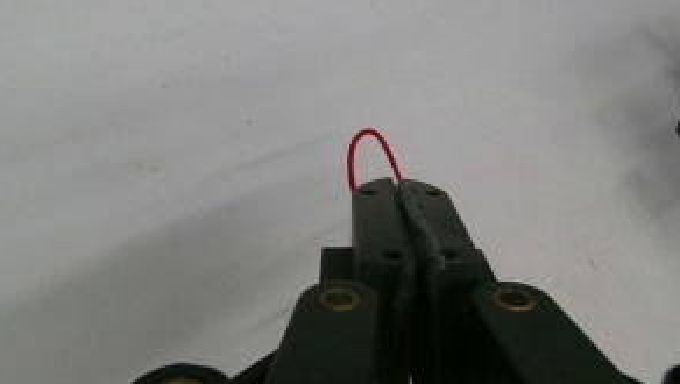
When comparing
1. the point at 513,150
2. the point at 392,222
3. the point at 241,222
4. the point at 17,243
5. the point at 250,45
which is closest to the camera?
the point at 392,222

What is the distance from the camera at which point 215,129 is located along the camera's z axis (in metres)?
0.158

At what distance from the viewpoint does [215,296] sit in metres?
0.140

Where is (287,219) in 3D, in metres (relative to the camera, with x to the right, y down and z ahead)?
(-0.016, 0.009, 0.157)

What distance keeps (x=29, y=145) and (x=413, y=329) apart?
113 millimetres

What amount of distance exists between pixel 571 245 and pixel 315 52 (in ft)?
0.415

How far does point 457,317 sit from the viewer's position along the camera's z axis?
0.265ft

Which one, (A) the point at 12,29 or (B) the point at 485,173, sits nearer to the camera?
(A) the point at 12,29

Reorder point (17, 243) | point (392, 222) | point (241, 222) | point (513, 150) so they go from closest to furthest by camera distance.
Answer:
point (392, 222)
point (17, 243)
point (241, 222)
point (513, 150)

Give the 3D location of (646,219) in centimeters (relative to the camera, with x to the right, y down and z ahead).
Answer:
(14.2, 1.3, 22.8)

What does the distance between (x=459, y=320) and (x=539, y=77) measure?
182 millimetres

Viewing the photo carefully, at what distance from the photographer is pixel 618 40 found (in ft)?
0.891

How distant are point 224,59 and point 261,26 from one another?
2.1 centimetres

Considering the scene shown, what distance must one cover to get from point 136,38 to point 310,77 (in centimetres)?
5.6

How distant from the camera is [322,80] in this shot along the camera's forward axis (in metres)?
0.180

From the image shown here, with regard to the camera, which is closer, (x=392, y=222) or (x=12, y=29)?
(x=392, y=222)

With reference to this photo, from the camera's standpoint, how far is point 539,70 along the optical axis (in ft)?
0.762

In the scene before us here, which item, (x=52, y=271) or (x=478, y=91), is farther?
(x=478, y=91)

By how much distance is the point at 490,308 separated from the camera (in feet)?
0.235

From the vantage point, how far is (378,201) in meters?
0.111

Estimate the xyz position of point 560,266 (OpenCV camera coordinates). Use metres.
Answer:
(0.087, 0.029, 0.195)

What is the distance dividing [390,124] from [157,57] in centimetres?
8.0

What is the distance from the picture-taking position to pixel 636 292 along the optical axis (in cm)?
20.8
